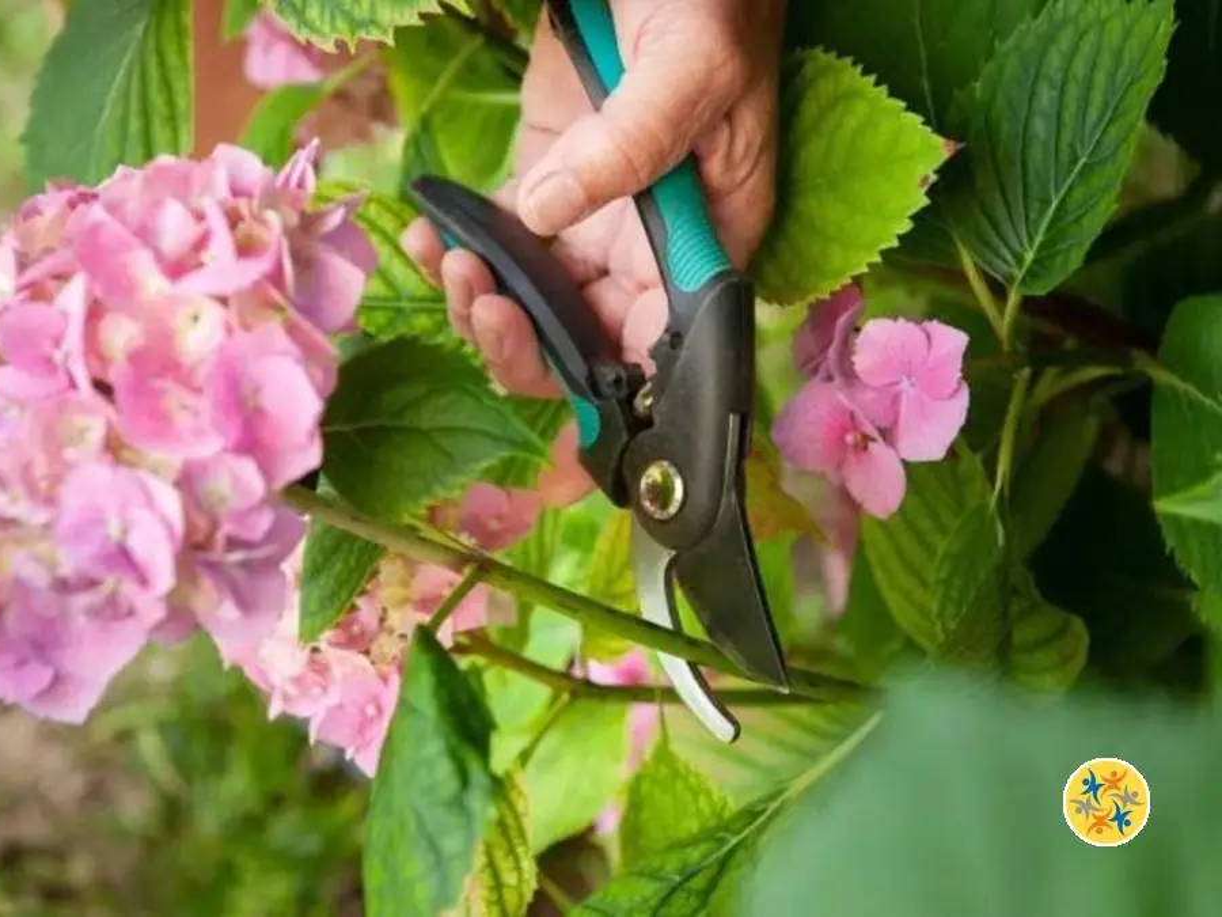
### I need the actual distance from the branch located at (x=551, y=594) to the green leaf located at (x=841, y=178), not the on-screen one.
0.148 metres

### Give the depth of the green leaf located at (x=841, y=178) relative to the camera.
0.722 metres

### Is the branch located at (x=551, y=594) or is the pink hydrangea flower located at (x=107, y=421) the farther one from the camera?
the branch

